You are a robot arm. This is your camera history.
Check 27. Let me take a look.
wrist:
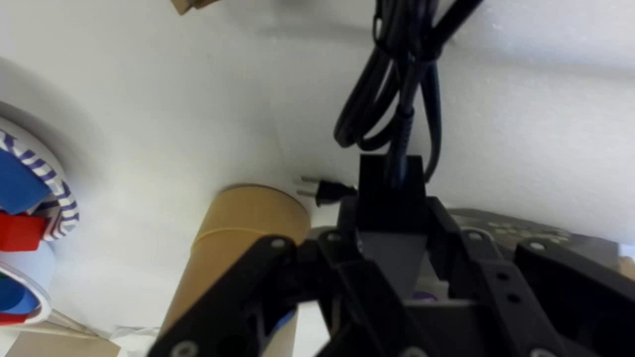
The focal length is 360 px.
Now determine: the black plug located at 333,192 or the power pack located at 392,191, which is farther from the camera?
The black plug.
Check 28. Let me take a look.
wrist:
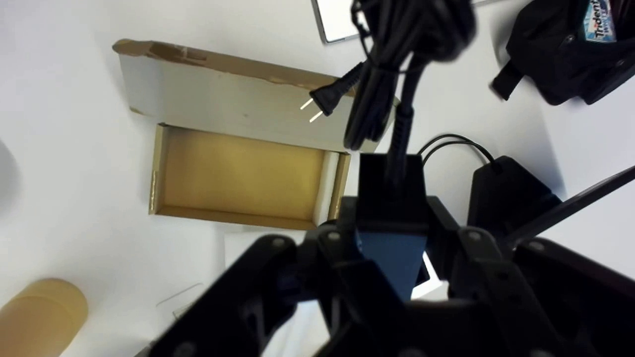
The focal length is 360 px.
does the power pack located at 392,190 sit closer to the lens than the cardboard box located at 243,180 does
Yes.
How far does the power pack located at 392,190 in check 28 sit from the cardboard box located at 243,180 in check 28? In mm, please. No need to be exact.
404 millimeters.
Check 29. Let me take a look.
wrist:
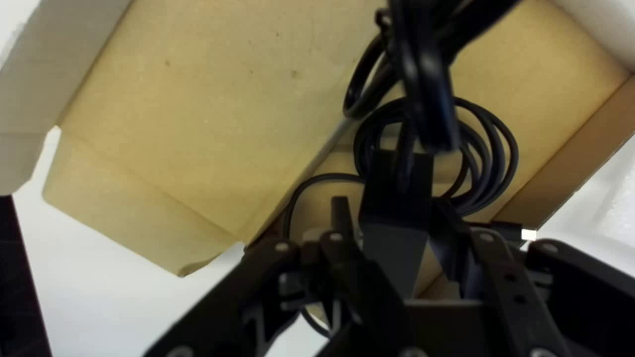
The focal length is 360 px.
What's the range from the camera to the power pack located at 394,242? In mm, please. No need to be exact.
148 millimeters.
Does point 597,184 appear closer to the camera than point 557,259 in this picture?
No.
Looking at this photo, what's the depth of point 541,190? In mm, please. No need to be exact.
220 millimeters.
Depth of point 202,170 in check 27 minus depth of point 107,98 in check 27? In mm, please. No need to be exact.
39 millimeters.
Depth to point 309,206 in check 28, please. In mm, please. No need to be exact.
555 millimeters.
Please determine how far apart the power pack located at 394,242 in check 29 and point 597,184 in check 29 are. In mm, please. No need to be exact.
160 millimeters.
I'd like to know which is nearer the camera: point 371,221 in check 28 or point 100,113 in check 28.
Point 371,221 in check 28.
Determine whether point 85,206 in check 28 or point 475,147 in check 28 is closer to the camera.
Point 85,206 in check 28.
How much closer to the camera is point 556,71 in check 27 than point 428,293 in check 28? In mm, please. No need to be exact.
433 millimeters.
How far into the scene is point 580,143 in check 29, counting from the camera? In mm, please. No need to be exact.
213 millimeters.
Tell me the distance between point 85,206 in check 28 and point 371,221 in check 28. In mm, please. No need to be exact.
490 millimeters.
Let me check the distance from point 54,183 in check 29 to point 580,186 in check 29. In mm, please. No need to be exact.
289 millimeters.
